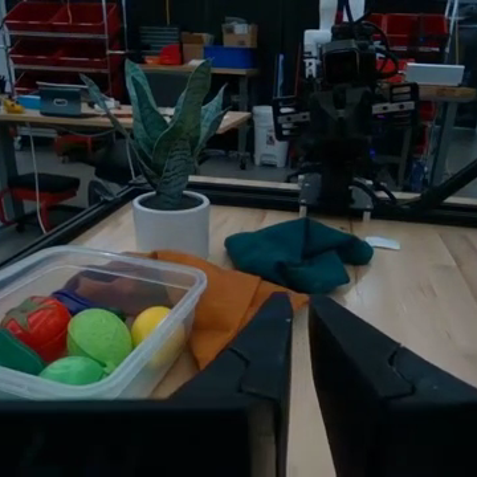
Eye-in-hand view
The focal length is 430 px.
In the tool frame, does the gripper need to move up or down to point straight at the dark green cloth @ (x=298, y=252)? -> The gripper should go down.
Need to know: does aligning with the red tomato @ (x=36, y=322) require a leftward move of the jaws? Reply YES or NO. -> YES.
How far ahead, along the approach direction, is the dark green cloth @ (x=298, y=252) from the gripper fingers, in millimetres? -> Approx. 364 mm.
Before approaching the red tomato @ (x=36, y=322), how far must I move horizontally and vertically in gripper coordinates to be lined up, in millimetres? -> The gripper should go 189 mm to the left and 119 mm down.
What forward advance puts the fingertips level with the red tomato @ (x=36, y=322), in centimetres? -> 19.8 cm ahead.
